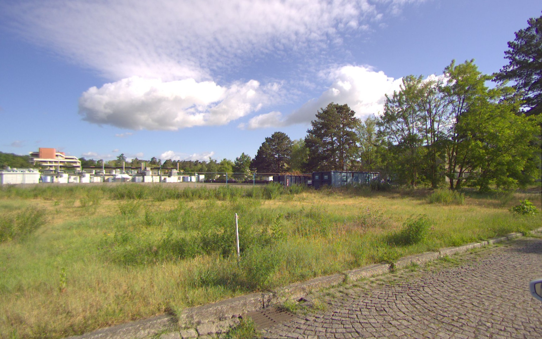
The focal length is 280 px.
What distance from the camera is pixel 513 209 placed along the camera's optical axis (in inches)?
382

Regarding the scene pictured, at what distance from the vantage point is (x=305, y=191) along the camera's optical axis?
19958 millimetres

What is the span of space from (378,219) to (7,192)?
24218mm

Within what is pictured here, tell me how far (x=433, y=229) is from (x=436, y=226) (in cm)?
58

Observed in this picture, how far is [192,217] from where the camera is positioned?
7.77 m

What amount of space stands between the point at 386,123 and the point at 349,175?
7.78 metres

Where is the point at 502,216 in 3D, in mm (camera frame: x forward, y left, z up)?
(8847, -7296, -1386)

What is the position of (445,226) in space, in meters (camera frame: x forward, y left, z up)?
(7.18, -4.46, -1.36)

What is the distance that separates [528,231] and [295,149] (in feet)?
236

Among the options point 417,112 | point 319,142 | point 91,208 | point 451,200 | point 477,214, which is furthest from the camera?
point 319,142

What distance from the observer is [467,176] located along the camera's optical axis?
2087cm

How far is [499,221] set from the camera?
317 inches

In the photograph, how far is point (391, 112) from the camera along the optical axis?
23.5m

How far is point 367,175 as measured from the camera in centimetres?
2659

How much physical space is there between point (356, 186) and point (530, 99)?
93.1 ft

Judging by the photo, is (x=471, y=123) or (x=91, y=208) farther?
(x=471, y=123)

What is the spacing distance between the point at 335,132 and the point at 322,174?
4026 cm

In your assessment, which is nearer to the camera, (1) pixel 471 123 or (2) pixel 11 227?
(2) pixel 11 227

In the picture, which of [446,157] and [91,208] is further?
[446,157]

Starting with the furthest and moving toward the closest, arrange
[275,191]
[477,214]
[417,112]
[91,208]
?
1. [417,112]
2. [275,191]
3. [91,208]
4. [477,214]

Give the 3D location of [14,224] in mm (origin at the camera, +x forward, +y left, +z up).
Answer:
(6739, 6267, -1235)

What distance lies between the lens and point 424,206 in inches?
496

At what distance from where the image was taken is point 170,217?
871 centimetres
